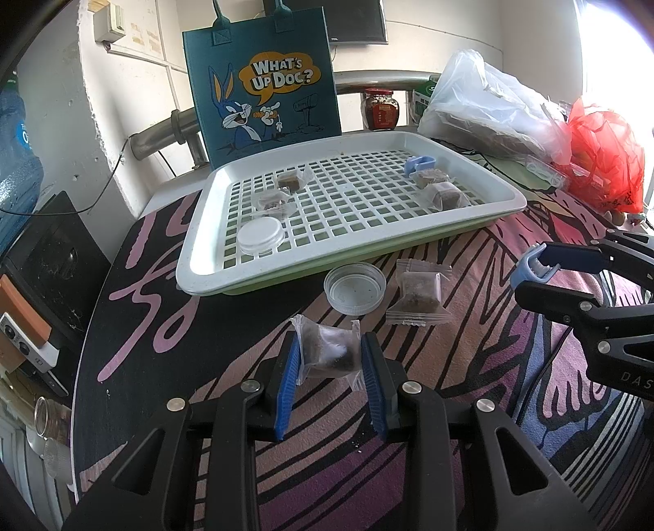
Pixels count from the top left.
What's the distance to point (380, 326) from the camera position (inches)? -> Approximately 6.0 in.
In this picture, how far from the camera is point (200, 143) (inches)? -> The depth is 17.3 in.
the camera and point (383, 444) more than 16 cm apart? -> no
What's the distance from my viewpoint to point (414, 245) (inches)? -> I'd say 7.6 in.
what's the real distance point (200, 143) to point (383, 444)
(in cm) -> approx 58.4 cm
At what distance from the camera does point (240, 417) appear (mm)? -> 60 mm, roughly.
